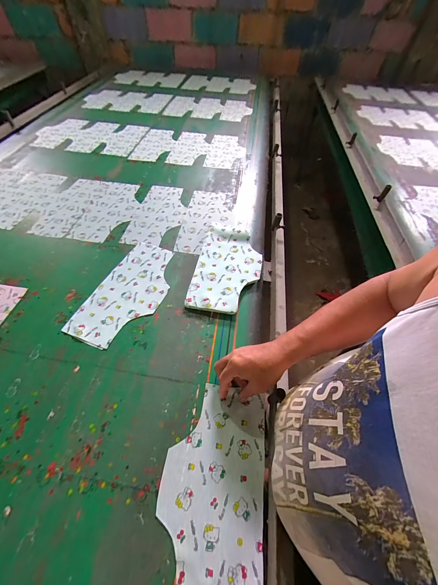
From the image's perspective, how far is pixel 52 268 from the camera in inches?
26.77

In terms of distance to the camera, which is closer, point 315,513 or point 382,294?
point 315,513

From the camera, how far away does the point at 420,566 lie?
18.9 cm

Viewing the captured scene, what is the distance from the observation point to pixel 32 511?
384mm

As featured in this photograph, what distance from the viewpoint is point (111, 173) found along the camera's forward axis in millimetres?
1055

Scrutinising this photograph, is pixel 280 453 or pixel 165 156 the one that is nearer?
pixel 280 453

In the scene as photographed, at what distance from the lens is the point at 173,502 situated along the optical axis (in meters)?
0.394

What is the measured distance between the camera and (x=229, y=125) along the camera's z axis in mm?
1453

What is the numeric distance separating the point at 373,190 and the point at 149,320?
113.1 cm

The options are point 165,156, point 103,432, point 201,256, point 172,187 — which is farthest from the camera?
point 165,156

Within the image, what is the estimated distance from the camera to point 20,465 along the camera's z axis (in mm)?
414

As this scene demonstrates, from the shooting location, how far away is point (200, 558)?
359mm

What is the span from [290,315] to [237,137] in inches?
45.59

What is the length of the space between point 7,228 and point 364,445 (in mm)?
1050

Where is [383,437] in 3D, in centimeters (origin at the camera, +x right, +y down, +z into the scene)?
(15.9, 14.0, 24.0)

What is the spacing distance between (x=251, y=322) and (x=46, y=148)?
1.340m

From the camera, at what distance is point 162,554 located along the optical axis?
1.184ft

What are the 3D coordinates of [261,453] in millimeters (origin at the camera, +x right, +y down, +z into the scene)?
(77, 288, 446)

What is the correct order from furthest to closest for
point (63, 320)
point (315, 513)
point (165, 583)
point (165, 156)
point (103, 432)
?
1. point (165, 156)
2. point (63, 320)
3. point (103, 432)
4. point (165, 583)
5. point (315, 513)

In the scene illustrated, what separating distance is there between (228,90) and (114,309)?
2053mm

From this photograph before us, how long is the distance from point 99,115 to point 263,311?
1.564 m

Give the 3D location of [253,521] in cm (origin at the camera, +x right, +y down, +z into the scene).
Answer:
(5.4, 36.2, 39.4)

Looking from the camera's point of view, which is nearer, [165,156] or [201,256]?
[201,256]
